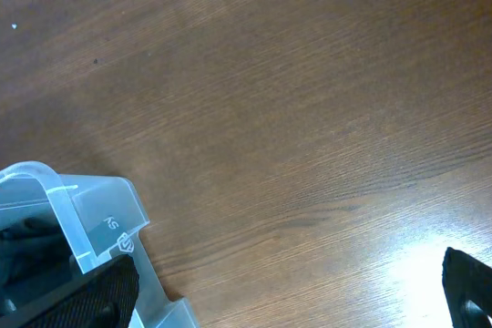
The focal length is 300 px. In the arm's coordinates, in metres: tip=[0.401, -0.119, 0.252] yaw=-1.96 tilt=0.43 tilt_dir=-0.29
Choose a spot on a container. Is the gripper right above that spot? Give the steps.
Container: at (90, 203)
Going straight down, the gripper lands at: (288, 191)
Gap right in the image ~ -0.175 m
Gap up in the image ~ -0.003 m
Image right, in the arm's axes = (cos(yaw), sin(yaw)) = (cos(-1.96), sin(-1.96)) = (-0.379, -0.925)
Image up, in the arm's axes = (-sin(yaw), cos(yaw)) = (0.925, -0.379)
Move = gap right * image right + gap up * image up = -0.175 * (-0.379, -0.925) + (-0.003) * (0.925, -0.379) = (0.064, 0.163) m
New position = tip + move = (0.401, -0.119) + (0.064, 0.163) = (0.465, 0.044) m
Distance to move = sqrt(0.064**2 + 0.163**2) = 0.175 m
Lined up (within 0.02 m)? 0.175 >= 0.02, so no
